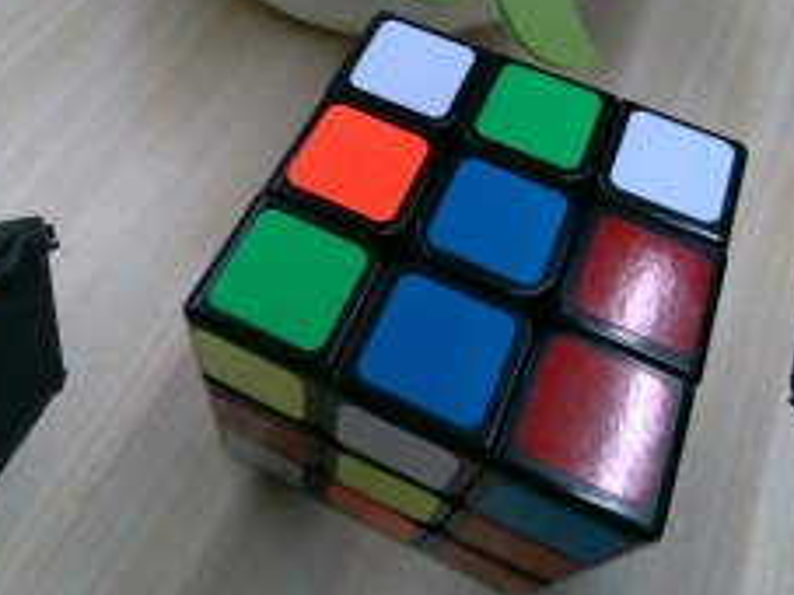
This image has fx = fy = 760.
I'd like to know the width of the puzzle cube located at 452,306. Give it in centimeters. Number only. 5.6
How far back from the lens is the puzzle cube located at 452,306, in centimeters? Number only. 8.9
